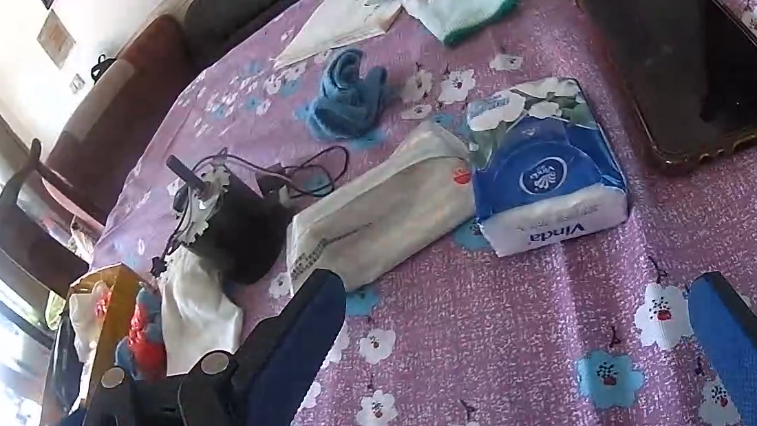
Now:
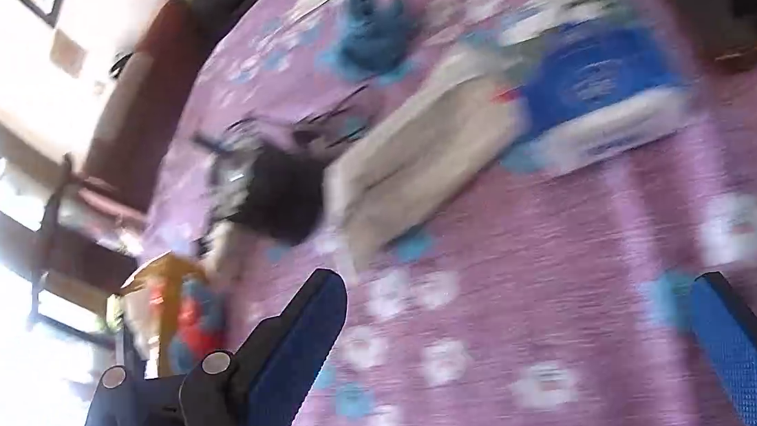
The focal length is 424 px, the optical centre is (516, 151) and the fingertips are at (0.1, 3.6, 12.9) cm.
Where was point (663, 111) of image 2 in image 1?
[604, 207]
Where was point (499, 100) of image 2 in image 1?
[457, 181]
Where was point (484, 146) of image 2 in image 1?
[438, 220]
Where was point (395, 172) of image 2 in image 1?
[353, 232]
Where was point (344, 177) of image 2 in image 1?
[305, 228]
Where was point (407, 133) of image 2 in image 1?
[369, 197]
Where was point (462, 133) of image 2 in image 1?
[419, 206]
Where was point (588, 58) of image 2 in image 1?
[543, 152]
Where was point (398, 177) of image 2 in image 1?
[354, 237]
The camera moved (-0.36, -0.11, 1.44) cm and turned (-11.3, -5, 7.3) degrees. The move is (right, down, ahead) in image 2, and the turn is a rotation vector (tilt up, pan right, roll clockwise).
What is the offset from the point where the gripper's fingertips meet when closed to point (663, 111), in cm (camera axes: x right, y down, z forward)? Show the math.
Match in image 1: (604, 207)
Lens distortion: too large to triangulate
Estimated depth: about 13.7 cm
Right of the camera: about 5.0 cm
Down from the camera: about -1.3 cm
Offset = (right, down, depth) - fingertips = (5.0, -1.3, 13.7) - (0.1, 3.6, 12.9) = (4.9, -4.9, 0.8) cm
Would closing now pinch that exact spot? no
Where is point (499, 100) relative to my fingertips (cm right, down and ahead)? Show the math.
Match in image 1: (457, 181)
Lens distortion: small
Without the rotation = (457, 181) rotated by (11.3, 5, -7.3) degrees = (493, 102)
Disparity in x = 493 - 499 = -6 px, too small to triangulate
Estimated depth: about 17.6 cm
Right of the camera = (x - centre x) * depth / focal length = (499 - 516) * 17.6 / 424 = -0.7 cm
Down from the camera = (y - centre y) * depth / focal length = (100 - 151) * 17.6 / 424 = -2.1 cm
Offset = (right, down, depth) - fingertips = (-0.7, -2.1, 17.6) - (0.1, 3.6, 12.9) = (-0.8, -5.7, 4.7) cm
Would closing now pinch that exact spot? no
